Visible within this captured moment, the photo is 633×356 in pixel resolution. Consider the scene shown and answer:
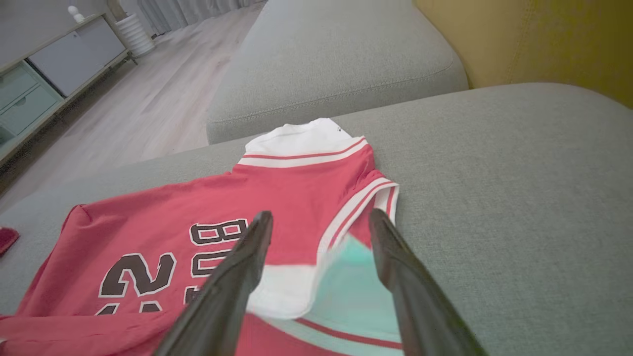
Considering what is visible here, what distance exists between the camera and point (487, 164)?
22.9 cm

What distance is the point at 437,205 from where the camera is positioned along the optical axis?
0.212m

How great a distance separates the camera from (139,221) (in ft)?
0.917

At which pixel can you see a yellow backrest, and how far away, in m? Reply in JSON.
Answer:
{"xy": [544, 39], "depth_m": 0.341}

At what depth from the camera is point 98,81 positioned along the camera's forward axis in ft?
7.771

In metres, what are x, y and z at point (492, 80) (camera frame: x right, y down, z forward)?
(0.312, -0.209, 0.424)

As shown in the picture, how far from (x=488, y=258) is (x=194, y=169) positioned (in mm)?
349

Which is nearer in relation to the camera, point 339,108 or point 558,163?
point 558,163

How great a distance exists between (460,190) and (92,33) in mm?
3064

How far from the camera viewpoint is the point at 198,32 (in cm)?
263.5

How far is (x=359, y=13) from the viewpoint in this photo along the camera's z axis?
0.616 meters

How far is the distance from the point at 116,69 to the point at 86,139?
1.557 metres

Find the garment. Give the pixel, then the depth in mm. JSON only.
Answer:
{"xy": [198, 207], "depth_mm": 274}

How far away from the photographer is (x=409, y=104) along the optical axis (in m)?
0.342

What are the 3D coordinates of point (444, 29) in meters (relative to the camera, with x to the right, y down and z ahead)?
(0.284, -0.377, 0.533)

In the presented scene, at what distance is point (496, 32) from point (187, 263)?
55.3cm

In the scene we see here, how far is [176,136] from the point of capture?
1244 mm

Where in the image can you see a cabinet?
(44,64)

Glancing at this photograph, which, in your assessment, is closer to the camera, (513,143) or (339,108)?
(513,143)

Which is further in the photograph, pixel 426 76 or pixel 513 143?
pixel 426 76
